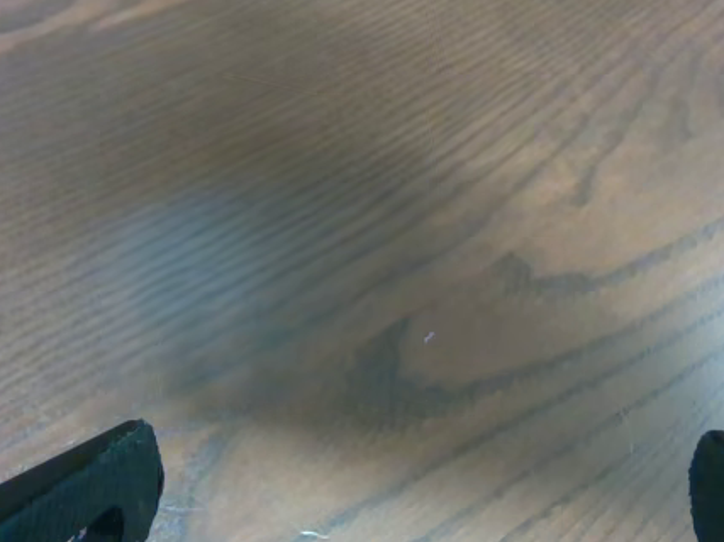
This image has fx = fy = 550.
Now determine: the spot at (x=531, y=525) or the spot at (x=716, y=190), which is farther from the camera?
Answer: In terms of distance to the camera, between the spot at (x=531, y=525) and the spot at (x=716, y=190) the larger belongs to the spot at (x=716, y=190).
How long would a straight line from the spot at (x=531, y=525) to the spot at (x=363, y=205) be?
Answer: The direct distance between the spot at (x=531, y=525) and the spot at (x=363, y=205) works out to 146 mm.
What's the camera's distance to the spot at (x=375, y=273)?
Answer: By my estimate, the spot at (x=375, y=273) is 232 mm from the camera.
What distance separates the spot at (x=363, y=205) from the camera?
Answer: In camera coordinates, the spot at (x=363, y=205) has a depth of 242 mm.
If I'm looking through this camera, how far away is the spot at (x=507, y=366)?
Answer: By my estimate, the spot at (x=507, y=366) is 223 mm from the camera.
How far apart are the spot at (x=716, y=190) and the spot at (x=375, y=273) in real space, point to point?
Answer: Measured point to point, the spot at (x=716, y=190) and the spot at (x=375, y=273) are 182 mm apart.
